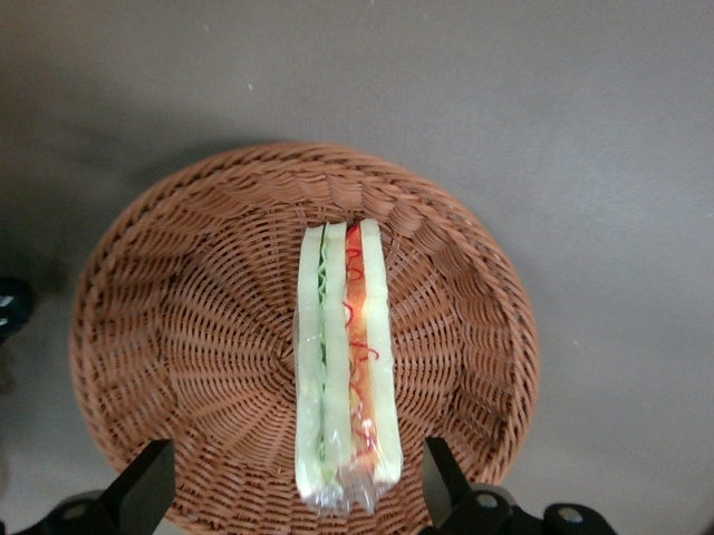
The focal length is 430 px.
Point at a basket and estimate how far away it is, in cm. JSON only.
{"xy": [182, 357], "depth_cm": 30.6}
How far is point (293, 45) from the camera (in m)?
0.263
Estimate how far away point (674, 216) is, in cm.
28.5
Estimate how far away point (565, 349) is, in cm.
31.3
